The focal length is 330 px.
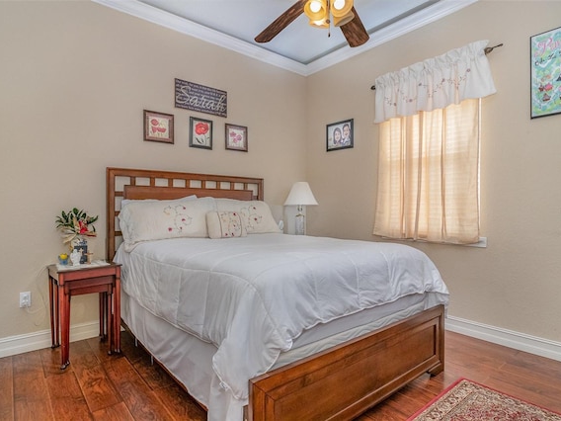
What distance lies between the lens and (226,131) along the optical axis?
3.70m

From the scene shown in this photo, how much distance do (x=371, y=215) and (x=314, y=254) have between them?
2.09 metres

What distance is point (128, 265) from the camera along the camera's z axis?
2496 millimetres

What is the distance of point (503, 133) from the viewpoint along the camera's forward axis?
8.75 feet

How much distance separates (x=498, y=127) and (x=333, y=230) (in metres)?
2.00

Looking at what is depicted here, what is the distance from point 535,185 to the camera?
2.51 metres

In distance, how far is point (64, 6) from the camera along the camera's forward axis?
8.77ft

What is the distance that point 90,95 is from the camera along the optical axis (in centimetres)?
280

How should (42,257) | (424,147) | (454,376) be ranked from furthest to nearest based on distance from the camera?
(424,147) → (42,257) → (454,376)

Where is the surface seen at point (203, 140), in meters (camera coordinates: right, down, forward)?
(-0.81, -0.74, 3.52)

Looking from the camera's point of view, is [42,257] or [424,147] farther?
[424,147]

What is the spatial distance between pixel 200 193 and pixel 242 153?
0.75m

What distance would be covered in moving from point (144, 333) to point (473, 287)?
8.70ft

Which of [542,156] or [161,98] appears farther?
[161,98]

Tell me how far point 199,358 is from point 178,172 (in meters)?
2.09

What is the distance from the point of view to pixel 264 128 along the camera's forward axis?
4055 mm

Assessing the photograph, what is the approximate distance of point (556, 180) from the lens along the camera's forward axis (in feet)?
7.90

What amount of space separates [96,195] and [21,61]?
1.11 meters

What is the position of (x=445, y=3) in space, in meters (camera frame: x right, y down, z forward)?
(1.47, -1.84, 2.96)

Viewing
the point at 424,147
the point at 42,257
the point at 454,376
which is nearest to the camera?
the point at 454,376

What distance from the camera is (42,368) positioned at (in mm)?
2232

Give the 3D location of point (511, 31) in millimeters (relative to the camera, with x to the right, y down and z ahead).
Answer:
(1799, -1399, 2602)

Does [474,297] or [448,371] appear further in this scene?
[474,297]
